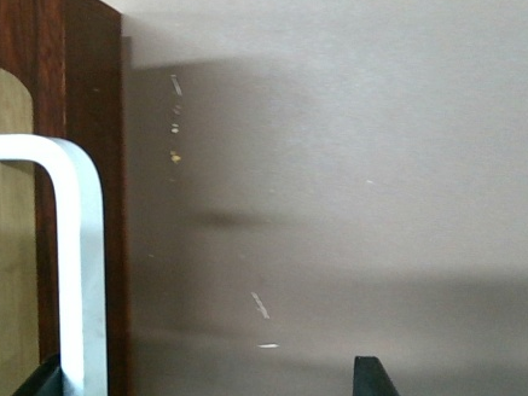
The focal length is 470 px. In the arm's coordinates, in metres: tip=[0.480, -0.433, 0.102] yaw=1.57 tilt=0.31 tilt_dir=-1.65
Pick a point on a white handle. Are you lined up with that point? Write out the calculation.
White handle: pixel (71, 172)
Where the gripper would land: (288, 285)
Gap right in the picture ≈ -0.030 m
Gap up in the picture ≈ 0.070 m
Picture right, in the arm's axes = (cos(yaw), sin(yaw)) = (cos(1.57), sin(1.57)) = (0.001, 1.000)
Picture up, in the arm's axes = (-sin(yaw), cos(yaw)) = (-1.000, 0.001)
Move = gap right · picture right + gap up · picture up = -0.030 · (0.001, 1.000) + 0.070 · (-1.000, 0.001) = (-0.070, -0.030) m
Goal = tip + move = (0.480, -0.433) + (-0.070, -0.030) = (0.410, -0.463) m
Length of the move = √((-0.070)² + (-0.030)²) = 0.076 m
Lined up (within 0.02 m)? 0.076 ≥ 0.02, so no
